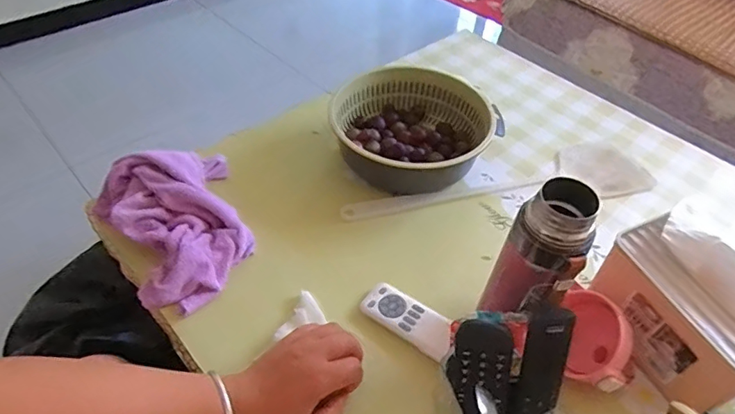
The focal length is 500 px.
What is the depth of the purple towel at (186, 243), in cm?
58.9
